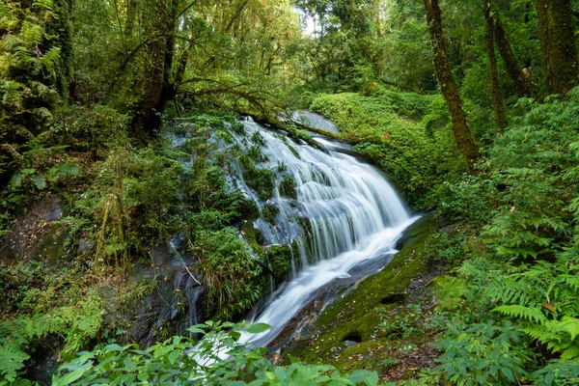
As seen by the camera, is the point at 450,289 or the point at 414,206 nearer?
the point at 450,289

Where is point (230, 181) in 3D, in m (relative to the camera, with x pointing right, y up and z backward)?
(-1.29, 0.24, -6.95)

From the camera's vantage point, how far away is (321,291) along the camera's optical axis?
18.9 ft

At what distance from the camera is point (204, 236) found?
17.6ft

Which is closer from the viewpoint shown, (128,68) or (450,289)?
(450,289)

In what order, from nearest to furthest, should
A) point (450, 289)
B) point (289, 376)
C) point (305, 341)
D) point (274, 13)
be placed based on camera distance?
point (289, 376) < point (450, 289) < point (305, 341) < point (274, 13)

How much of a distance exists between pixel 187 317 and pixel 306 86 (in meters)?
19.7

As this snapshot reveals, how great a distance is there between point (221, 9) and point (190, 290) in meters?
10.2

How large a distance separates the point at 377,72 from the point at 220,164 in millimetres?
17781

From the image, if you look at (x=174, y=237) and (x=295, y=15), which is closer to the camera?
(x=174, y=237)

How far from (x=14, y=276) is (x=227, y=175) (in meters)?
3.94

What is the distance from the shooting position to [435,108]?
12289mm

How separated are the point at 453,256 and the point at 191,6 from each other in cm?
696

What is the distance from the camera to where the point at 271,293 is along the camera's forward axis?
581cm

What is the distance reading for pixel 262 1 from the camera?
17109mm

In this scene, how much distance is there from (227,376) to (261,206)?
5.58 metres

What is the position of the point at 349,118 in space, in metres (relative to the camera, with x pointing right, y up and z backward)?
(2.97, 3.68, -15.75)

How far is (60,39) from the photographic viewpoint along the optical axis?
18.9ft

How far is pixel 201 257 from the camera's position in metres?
5.19

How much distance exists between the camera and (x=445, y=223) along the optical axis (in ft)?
21.7

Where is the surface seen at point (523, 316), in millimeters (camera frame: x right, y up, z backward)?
(1835, -965, -2512)

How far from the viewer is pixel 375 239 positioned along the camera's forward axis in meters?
8.32

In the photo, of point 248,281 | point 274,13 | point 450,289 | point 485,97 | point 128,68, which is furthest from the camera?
point 274,13
